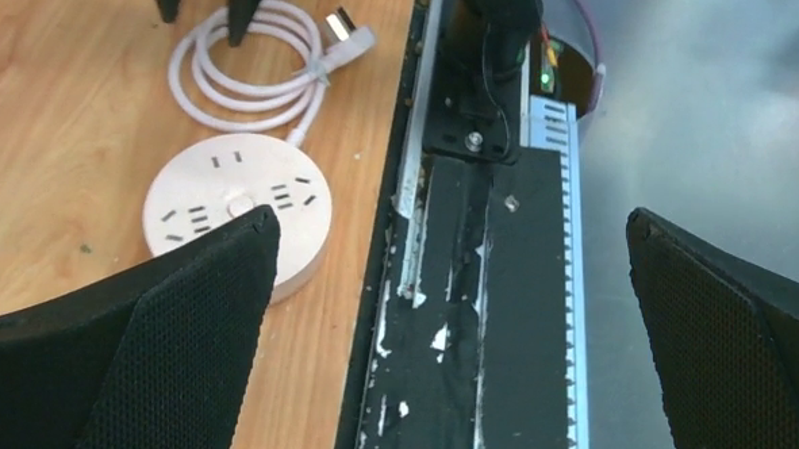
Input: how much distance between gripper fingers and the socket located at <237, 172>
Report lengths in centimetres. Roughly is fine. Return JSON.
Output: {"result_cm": 22}
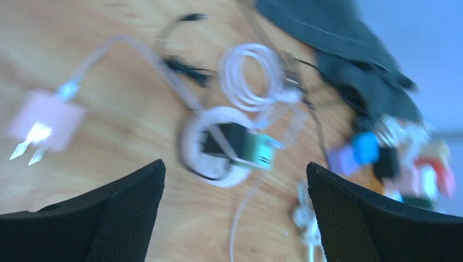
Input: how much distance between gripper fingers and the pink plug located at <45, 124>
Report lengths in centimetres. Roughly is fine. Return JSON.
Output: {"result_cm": 16}
